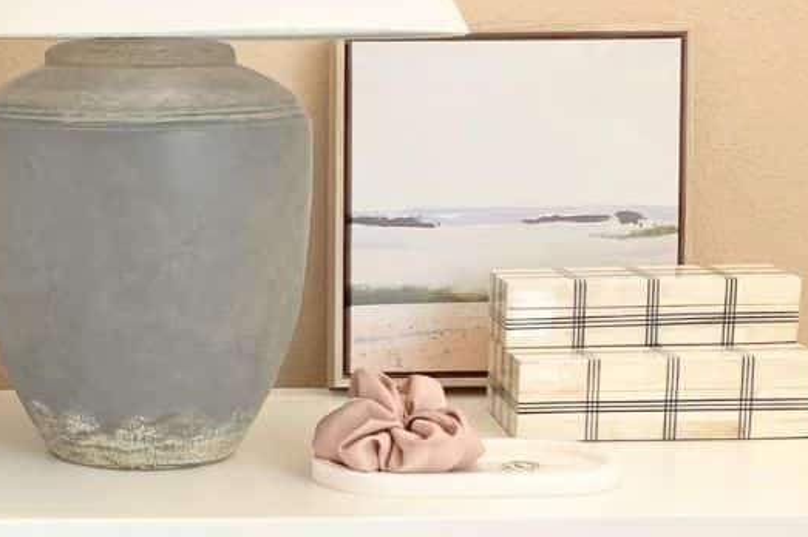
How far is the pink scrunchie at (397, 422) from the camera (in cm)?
123.9
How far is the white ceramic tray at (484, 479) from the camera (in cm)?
119.8
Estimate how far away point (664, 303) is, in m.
1.37
